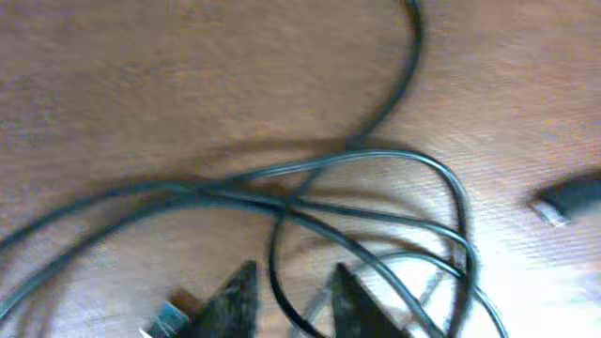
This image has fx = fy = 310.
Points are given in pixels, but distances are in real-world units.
Query: Distance of the spot at (114,245) relative to the spot at (45,166)? Reply in plain English.
Result: Just about 1.4 inches.
Query: Depth to the spot at (111,274), please. Reply in plain English.
Result: 4.2 inches, roughly.
Query: Give the depth of the spot at (114,245) relative to the camera. Reply in plain English.
Result: That's 4.2 inches.
Query: Guess how far the spot at (495,133) is from the lens. Reply in plain English.
Result: Roughly 4.8 inches.
Query: Does the spot at (408,233) lie beyond 2.4 inches of the camera? Write 1 for yes and 0 for no.
Result: 1
Query: Is the spot at (45,166) nearer than 7 inches to the camera or not? Write 1 for yes and 0 for no.
Result: 1
